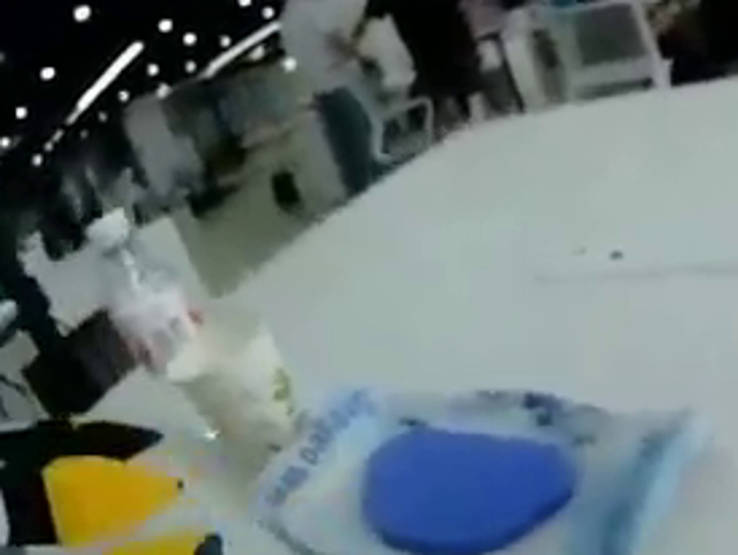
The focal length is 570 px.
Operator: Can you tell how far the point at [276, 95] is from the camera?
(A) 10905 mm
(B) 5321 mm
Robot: B
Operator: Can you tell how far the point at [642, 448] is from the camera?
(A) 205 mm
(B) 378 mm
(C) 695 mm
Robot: A
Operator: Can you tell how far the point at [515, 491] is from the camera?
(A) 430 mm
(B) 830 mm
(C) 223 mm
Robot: C
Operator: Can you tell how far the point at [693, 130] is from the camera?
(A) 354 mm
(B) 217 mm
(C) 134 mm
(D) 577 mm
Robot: D
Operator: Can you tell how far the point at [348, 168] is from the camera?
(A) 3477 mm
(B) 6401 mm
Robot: A
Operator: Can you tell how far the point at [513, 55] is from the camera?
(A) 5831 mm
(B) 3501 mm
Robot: B
